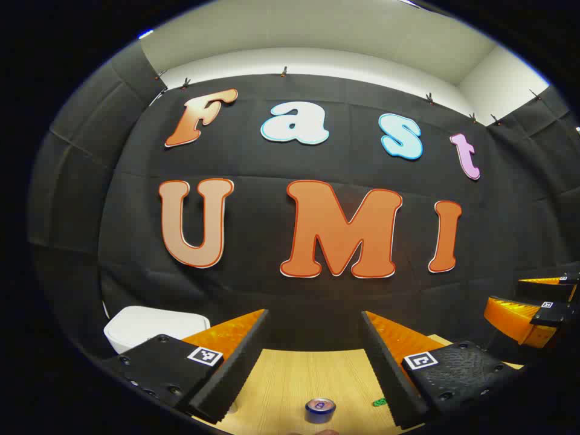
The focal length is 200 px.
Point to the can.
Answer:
(320, 409)

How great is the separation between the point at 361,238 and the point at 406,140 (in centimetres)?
49.7

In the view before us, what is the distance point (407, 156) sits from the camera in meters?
0.609

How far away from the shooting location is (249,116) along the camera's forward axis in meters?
0.688

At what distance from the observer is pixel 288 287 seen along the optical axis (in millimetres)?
584

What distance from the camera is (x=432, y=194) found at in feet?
1.886

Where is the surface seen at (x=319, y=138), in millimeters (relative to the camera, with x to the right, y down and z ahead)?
(100, -330, 652)

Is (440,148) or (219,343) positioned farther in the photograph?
(440,148)

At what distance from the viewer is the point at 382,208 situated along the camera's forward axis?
0.575 m

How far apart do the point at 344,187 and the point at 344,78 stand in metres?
0.715

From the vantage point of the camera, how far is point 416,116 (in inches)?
25.34

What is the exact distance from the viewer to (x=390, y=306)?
1.785 ft

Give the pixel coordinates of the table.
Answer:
(290, 380)

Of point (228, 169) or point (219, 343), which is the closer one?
point (219, 343)

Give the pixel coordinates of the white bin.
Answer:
(155, 320)

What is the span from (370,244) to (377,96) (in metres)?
0.778

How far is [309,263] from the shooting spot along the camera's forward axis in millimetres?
584

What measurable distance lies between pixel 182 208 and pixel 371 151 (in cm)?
72.9

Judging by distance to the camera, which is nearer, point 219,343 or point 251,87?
point 219,343

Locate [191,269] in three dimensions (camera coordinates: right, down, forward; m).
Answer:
(-0.363, 0.211, 0.619)
